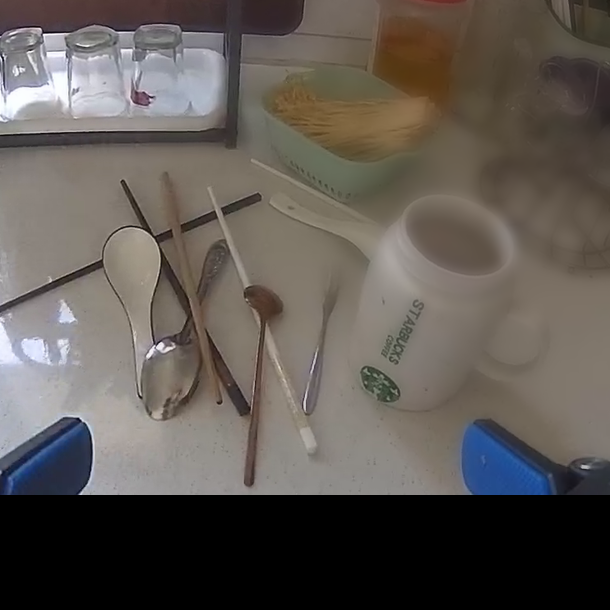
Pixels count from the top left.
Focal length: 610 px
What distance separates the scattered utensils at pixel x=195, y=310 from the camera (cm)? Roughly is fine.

43 centimeters or so.

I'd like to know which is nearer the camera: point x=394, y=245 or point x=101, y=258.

Point x=394, y=245, I think.

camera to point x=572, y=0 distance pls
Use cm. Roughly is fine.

Somewhere near 56 centimeters.

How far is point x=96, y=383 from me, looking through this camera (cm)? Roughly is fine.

It's 39 centimeters away.

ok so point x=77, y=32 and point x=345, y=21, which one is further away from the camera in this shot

Point x=345, y=21, by depth.

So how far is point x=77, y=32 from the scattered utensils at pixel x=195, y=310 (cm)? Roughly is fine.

Looks like 32 centimeters.

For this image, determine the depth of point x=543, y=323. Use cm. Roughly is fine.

The depth is 36 centimeters.

